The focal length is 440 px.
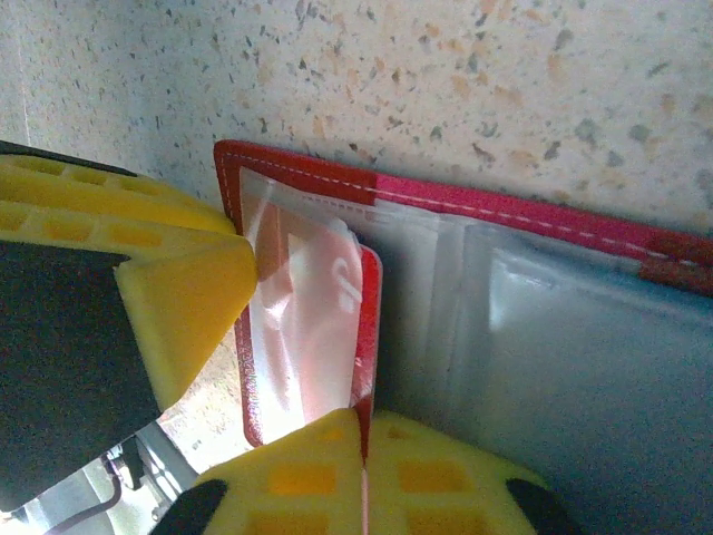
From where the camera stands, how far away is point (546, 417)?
66 millimetres

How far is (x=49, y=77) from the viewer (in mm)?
205

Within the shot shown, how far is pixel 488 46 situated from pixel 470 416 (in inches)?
2.35

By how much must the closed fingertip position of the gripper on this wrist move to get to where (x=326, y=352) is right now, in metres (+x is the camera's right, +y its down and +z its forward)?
(-0.008, -0.017, 0.003)

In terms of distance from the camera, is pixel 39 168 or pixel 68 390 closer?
pixel 68 390

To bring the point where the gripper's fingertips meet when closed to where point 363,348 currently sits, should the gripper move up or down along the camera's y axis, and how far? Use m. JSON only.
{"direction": "up", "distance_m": 0.020}

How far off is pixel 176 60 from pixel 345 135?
68 millimetres

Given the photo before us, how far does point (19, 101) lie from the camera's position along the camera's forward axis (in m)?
0.260

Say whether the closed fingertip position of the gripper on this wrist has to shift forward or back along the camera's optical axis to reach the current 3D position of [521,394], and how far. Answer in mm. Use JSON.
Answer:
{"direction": "back", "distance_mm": 25}

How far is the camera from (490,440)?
7.6 cm

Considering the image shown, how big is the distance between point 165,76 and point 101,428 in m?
0.099

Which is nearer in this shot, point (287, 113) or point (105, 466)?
point (287, 113)

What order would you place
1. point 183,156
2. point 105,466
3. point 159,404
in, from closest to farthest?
point 159,404, point 183,156, point 105,466

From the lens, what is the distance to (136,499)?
40.1cm

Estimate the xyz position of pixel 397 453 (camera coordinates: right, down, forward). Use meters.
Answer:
(0.006, 0.030, 0.072)

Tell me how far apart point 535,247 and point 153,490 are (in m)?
0.382

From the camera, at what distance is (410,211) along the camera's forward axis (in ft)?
0.246

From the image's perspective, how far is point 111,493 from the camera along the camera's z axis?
42.6cm

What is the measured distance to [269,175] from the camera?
101 mm

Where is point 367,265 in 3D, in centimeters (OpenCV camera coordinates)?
(0.2, -0.1, 7.9)

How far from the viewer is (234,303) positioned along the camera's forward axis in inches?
4.11

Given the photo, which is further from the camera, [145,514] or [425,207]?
[145,514]

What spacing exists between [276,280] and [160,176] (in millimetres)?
75

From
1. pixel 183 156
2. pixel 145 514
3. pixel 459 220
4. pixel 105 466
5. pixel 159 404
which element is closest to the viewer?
pixel 459 220

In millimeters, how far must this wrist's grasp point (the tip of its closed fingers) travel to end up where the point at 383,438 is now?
18

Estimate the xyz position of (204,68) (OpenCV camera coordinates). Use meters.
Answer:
(-0.040, -0.053, 0.113)

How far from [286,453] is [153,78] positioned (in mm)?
121
